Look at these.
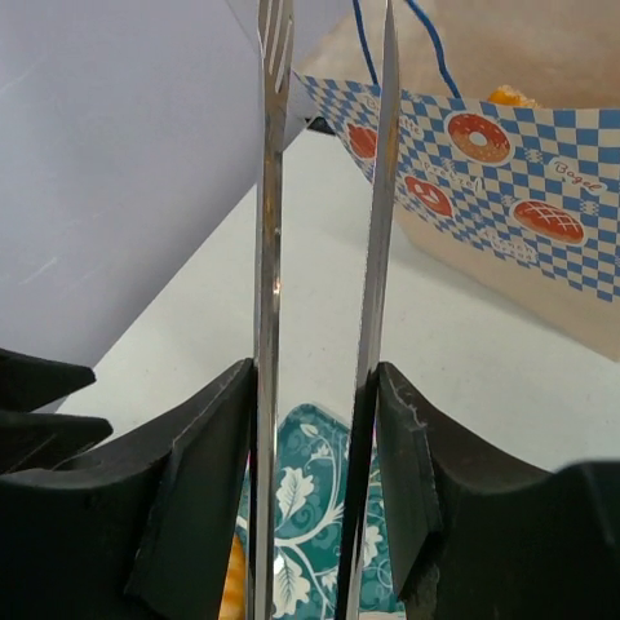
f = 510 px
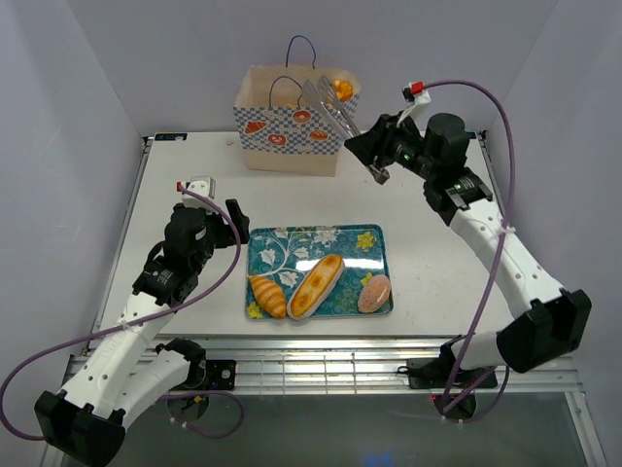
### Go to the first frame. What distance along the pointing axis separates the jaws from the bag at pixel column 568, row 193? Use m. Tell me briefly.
0.188 meters forward.

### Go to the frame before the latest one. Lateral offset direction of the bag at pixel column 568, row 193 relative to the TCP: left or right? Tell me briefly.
I'm going with right.

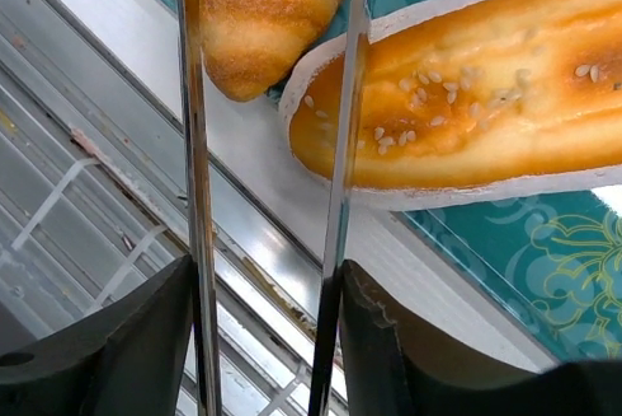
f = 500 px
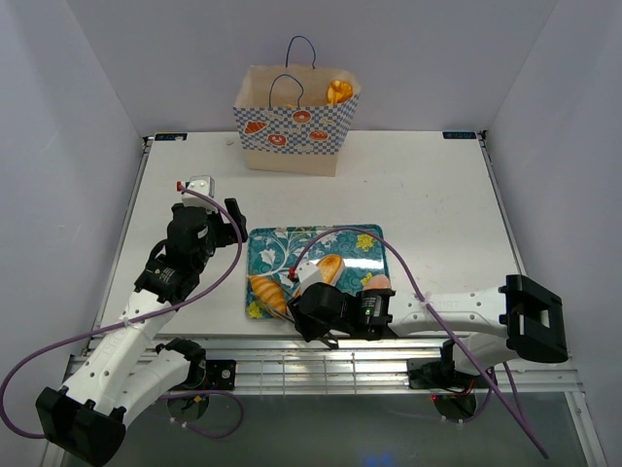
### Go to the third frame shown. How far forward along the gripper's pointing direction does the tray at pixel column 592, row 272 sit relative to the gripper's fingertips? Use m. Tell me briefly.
Something like 0.028 meters.

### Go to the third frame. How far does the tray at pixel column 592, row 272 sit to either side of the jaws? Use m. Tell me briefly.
Around 0.129 meters right.

